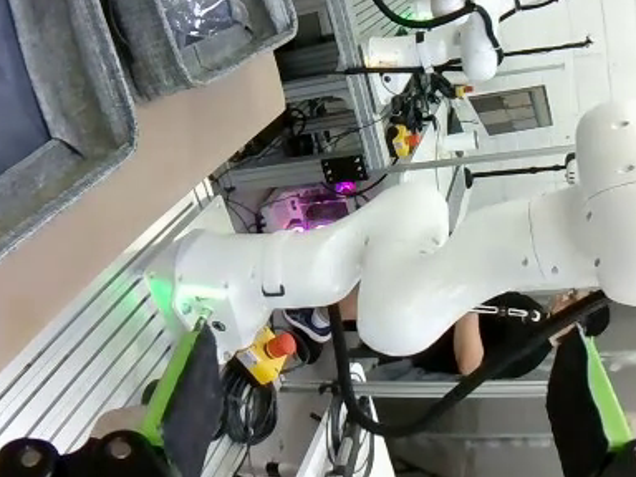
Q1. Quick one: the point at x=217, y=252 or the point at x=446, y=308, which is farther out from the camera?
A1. The farther one is the point at x=217, y=252.

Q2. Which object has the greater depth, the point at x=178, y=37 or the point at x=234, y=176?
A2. I'd go with the point at x=234, y=176.

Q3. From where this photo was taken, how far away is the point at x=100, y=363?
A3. I'd estimate 0.747 metres.

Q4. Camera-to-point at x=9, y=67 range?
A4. Maybe 0.459 metres.

